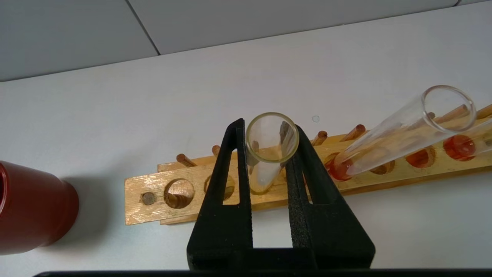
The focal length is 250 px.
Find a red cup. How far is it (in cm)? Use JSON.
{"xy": [38, 197], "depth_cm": 21.9}
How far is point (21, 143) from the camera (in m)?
0.31
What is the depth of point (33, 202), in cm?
21.3
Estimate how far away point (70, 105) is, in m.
0.33
